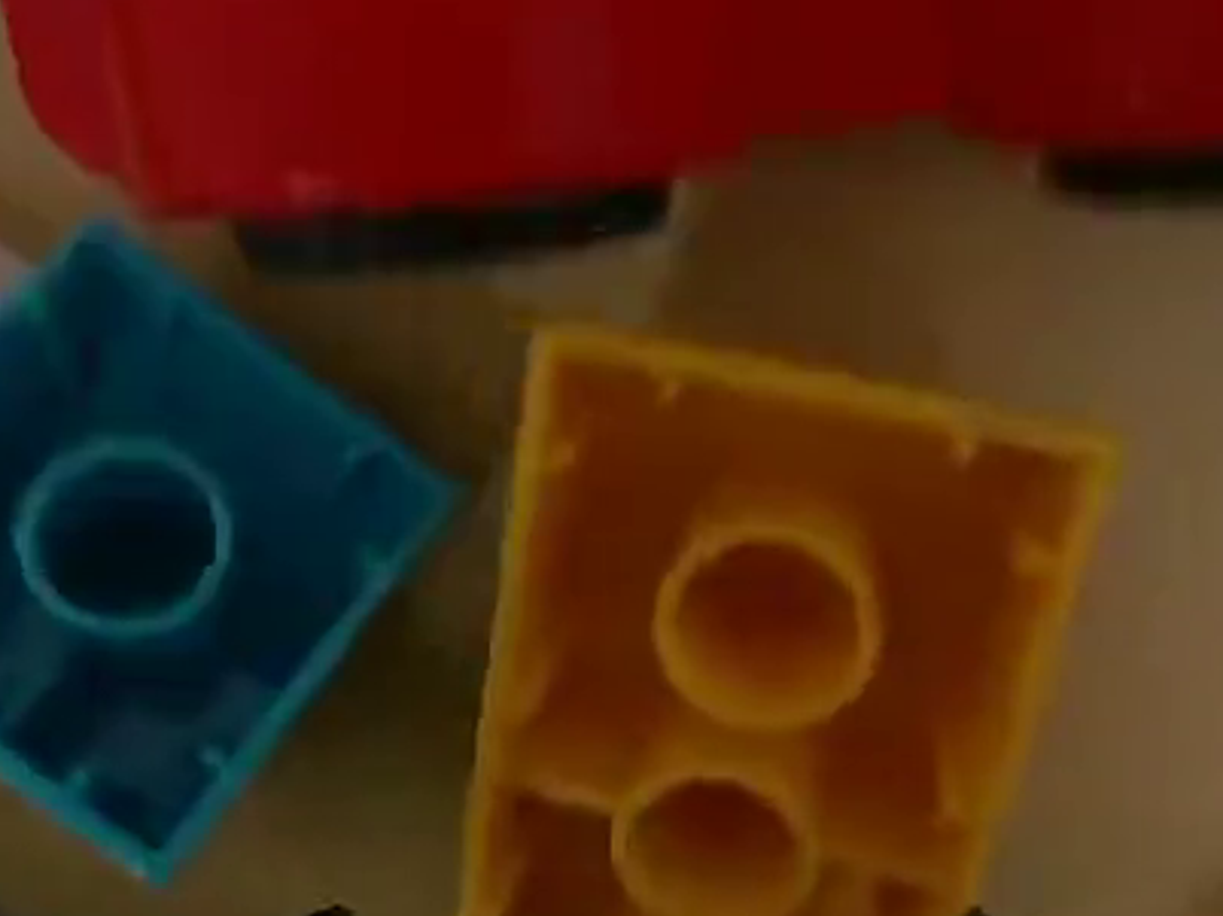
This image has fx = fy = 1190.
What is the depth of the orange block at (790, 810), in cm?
7.4
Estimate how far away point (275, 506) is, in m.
0.085
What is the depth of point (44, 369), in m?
0.082
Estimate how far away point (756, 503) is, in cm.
7.1
